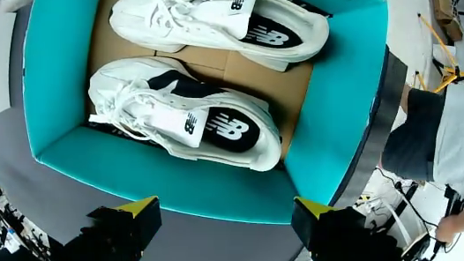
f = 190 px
### If the white shoe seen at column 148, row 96 and the shoebox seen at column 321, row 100 were accidentally swapped, on which side of the white shoe would the shoebox then be, left or right?
left

### Which half of the picture would contain the shoebox, right or left, after a flip that keeps the top and bottom edges where they are?
left

